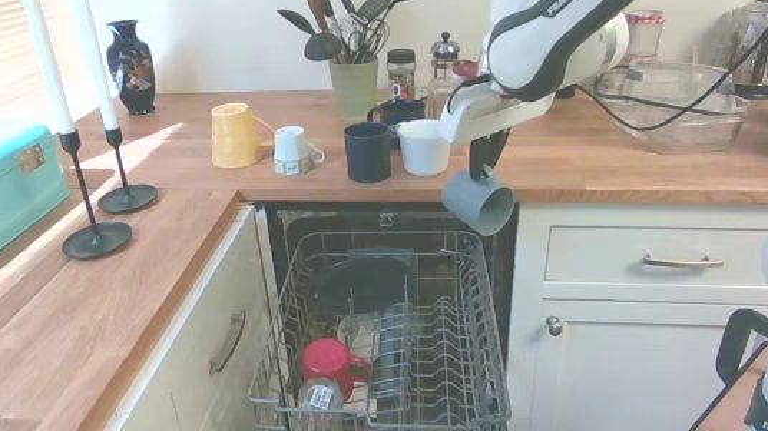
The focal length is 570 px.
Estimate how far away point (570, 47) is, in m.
0.581
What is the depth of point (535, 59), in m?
0.606
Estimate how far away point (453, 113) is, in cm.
77.5
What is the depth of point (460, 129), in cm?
78.4
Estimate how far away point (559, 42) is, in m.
0.584
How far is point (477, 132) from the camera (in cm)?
80.9
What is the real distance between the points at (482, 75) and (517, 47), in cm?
16.6
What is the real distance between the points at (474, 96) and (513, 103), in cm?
8.8
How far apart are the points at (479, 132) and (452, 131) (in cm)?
5.3
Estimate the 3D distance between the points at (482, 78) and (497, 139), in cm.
12.6
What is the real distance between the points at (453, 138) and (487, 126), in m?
0.064
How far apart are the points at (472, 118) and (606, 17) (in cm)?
26.3
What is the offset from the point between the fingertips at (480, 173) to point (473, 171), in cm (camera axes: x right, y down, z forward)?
-1.4, -0.5, -0.9
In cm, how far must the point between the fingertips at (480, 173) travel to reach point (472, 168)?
2.1
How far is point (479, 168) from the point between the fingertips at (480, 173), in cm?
3.0
